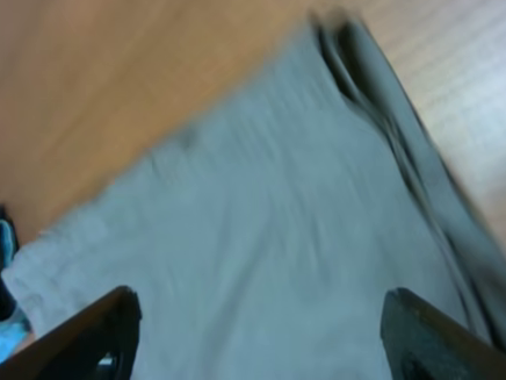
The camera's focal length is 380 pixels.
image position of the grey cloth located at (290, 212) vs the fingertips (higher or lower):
higher
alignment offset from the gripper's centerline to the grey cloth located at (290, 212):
right: 20 mm and down: 61 mm
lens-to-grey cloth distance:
255 mm
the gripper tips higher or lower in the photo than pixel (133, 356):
higher
